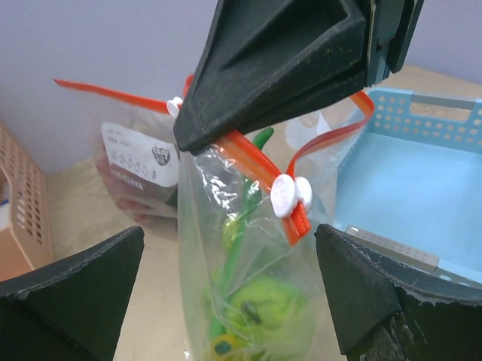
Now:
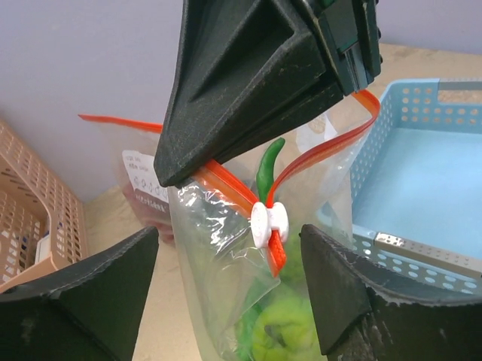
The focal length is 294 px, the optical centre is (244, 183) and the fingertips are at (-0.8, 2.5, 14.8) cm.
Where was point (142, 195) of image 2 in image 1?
[119, 170]
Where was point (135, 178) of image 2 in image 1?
[112, 153]
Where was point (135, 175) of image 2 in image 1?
[113, 149]
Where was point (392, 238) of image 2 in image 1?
[362, 232]
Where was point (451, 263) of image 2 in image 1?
[411, 257]
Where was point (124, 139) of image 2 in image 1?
[105, 111]
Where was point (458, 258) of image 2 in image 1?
[417, 253]
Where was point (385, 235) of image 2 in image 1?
[355, 228]
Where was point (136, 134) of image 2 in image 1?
[120, 106]
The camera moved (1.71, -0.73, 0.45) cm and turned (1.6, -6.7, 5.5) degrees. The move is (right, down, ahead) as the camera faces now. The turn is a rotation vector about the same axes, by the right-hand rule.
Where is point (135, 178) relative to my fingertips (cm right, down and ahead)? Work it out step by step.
Same point in image 1: (112, 153)
Lens distortion: small
Corrected for the turn = (112, 153) rotated by (-1.6, 6.7, -5.5) degrees = (150, 173)
Disparity in x = 150 - 135 = 15 px
Pixels from centre = 150 - 244 = -94 px
Depth = (focal length × move right - pixels from centre × move ahead) / disparity = (294 × 1.71 - (-94) × 0.45) / 15 = (502.74 - (-42.3)) / 15 = 545.04 / 15 = 36.3 cm
Right of the camera = (x - centre x) × depth / focal length = (135 - 244) × 36.3 / 294 = -13.5 cm
Down from the camera = (y - centre y) × depth / focal length = (178 - 183) × 36.3 / 294 = -0.6 cm
Offset = (right, down, depth) - fingertips = (-13.5, -0.6, 36.3) - (-0.8, 2.5, 14.8) = (-12.7, -3.1, 21.5) cm
Would the fingertips close on that exact spot? no
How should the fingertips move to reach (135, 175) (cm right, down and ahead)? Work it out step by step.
Same point in image 1: (113, 149)
Lens distortion: small
Corrected for the turn = (113, 149) rotated by (-1.6, 6.7, -5.5) degrees = (150, 169)
Disparity in x = 150 - 135 = 15 px
Pixels from centre = 150 - 244 = -94 px
Depth = (focal length × move right - pixels from centre × move ahead) / disparity = (294 × 1.71 - (-94) × 0.45) / 15 = (502.74 - (-42.3)) / 15 = 545.04 / 15 = 36.3 cm
Right of the camera ≈ -13.6 cm
Down from the camera ≈ -0.9 cm
Offset = (right, down, depth) - fingertips = (-13.6, -0.9, 36.3) - (-0.8, 2.5, 14.8) = (-12.8, -3.4, 21.5) cm
Would the fingertips close on that exact spot? no
